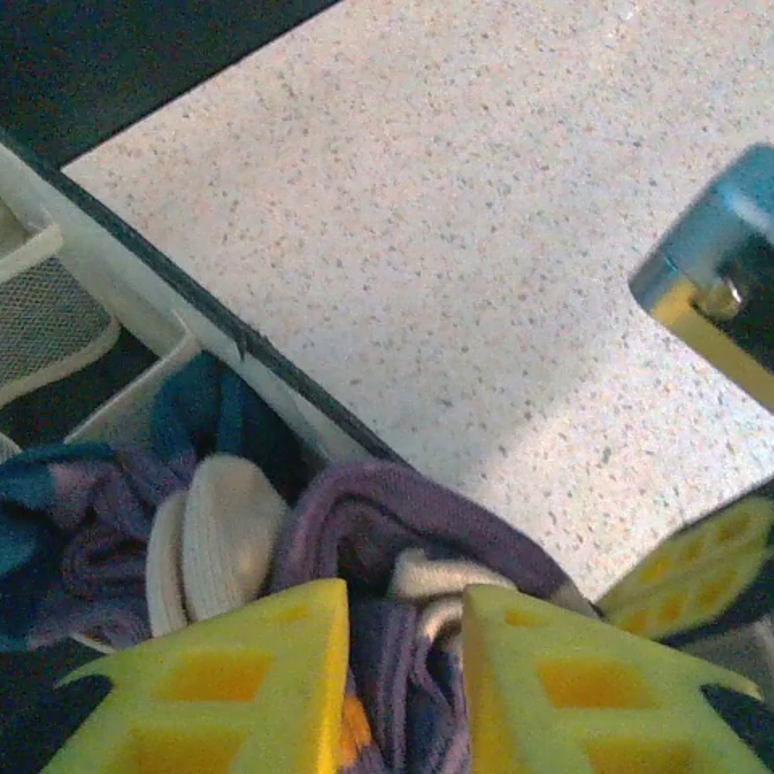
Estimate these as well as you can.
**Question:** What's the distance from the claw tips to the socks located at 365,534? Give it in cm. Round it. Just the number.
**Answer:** 6

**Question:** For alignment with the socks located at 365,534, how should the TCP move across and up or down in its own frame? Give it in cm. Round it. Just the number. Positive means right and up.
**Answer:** -1, -3

